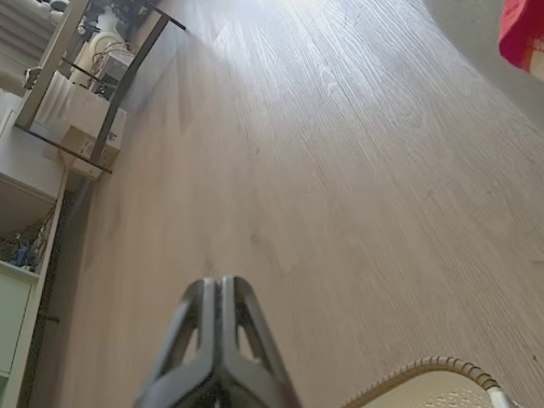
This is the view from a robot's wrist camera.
- further back: the spot at (243, 229) or the spot at (69, 163): spot at (69, 163)
- further back: the spot at (94, 306) or the spot at (405, 159): spot at (94, 306)
- further back: the spot at (172, 55) or the spot at (93, 52): spot at (93, 52)
- est. distance the spot at (172, 55) to the spot at (93, 52) (m): 0.87
